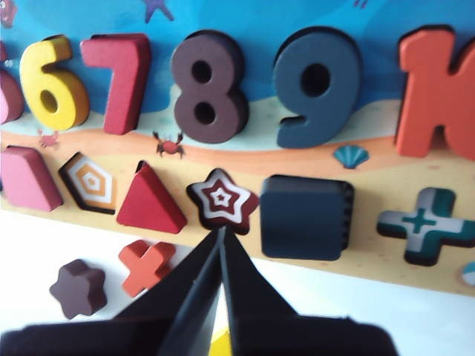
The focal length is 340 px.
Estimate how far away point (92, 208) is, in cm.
18.6
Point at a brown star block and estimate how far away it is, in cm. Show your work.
Location: (78, 289)
Edges: (66, 264), (95, 312)
Size in the image = √((95 − 66)² + (312 − 264)²) = 56 px
Physical size ≈ 3.4 cm
Distance from the camera = focal length × physical size / size in the image = 340 × 3.4 / 56 = 20.6 cm
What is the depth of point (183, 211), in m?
0.16
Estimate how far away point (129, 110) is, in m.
0.14
